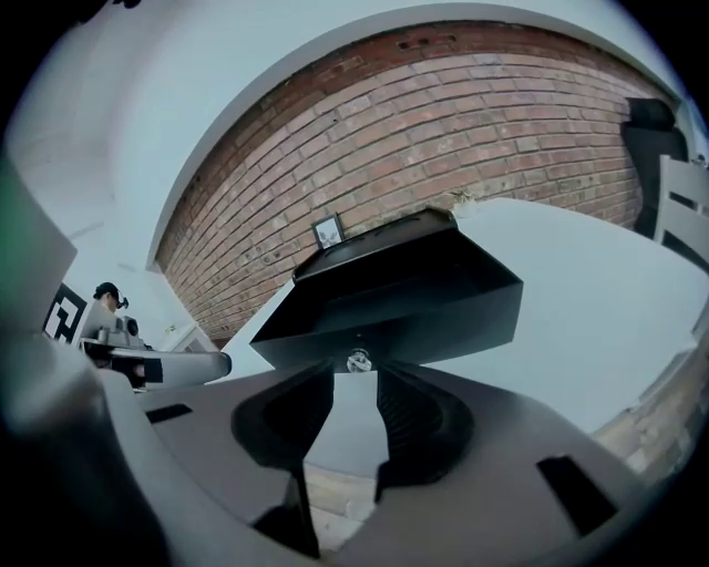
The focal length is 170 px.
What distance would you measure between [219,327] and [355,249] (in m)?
1.523

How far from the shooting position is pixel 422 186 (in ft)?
1.578

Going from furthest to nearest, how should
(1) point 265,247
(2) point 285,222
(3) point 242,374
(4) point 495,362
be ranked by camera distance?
1. (1) point 265,247
2. (2) point 285,222
3. (3) point 242,374
4. (4) point 495,362

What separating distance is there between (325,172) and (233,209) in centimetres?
48.4

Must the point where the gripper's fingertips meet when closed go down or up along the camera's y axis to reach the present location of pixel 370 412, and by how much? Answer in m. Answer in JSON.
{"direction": "down", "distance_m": 0.053}

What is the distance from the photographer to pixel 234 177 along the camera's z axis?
567 mm

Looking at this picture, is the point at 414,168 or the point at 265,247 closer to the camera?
the point at 414,168

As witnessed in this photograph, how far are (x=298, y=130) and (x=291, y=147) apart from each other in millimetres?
68

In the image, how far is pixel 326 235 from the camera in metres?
0.592

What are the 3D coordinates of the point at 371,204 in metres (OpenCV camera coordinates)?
(0.049, -0.260, 0.541)

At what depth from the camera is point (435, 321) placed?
10.9 cm

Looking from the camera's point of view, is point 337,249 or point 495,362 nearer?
point 495,362

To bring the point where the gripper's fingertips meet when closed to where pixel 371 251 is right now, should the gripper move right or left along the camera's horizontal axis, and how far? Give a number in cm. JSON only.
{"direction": "right", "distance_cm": 2.6}

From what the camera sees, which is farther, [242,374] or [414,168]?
[414,168]

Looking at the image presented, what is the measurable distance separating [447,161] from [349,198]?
0.346m

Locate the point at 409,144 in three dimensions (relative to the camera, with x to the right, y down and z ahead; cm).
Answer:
(16.3, -42.6, 42.7)

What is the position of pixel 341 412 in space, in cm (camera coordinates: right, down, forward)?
(-1.3, 11.4, 12.2)

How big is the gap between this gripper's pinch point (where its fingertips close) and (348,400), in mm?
60

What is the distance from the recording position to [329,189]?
0.542 meters

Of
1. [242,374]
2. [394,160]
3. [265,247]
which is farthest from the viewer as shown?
[265,247]

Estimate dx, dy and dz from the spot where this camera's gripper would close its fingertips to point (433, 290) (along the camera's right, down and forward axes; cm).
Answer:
(9.0, -4.2, 6.6)

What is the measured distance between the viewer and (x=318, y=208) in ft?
1.905

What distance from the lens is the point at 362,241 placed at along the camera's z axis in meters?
0.270

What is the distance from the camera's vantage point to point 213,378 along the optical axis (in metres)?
0.116

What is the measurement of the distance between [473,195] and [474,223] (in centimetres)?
22.3

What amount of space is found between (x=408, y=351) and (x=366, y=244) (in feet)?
0.569

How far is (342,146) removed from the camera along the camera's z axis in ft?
1.527
